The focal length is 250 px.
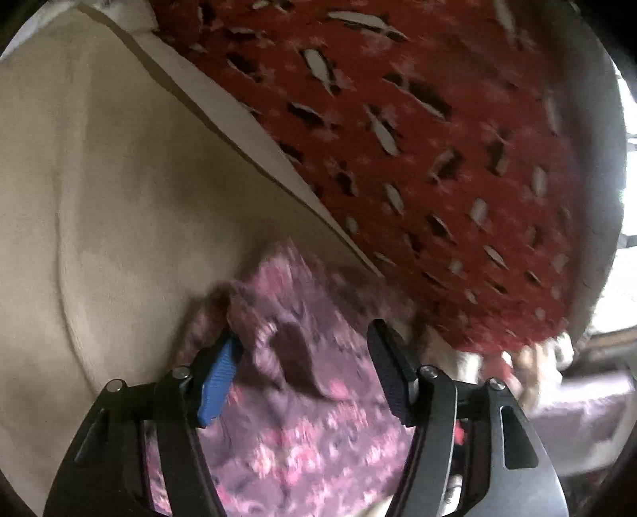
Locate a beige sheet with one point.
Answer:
[99, 199]

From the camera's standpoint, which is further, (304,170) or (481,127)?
(304,170)

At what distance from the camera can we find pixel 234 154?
16.5 cm

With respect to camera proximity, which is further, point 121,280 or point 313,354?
point 313,354

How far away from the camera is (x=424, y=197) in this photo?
0.722ft

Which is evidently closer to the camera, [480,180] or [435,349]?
[480,180]

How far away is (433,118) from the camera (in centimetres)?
15.0

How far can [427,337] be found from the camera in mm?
319

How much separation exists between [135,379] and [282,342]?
0.094 metres

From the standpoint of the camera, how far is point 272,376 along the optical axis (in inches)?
5.57

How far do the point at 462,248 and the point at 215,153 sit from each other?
276 mm

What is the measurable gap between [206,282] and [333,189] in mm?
177

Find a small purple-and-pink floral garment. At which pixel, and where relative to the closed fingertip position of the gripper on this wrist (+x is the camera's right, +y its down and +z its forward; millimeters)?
[302,397], offset (-4, 64, 27)

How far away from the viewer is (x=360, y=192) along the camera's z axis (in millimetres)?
248

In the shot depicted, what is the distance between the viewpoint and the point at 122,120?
0.346ft

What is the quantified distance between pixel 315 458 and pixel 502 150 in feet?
0.972

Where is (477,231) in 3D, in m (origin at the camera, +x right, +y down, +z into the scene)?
(0.186, -0.032, 0.223)

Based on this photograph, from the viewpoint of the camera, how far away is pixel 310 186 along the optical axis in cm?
26.7

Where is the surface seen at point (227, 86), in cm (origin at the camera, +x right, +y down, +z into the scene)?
(-7.7, -16.7, 18.2)
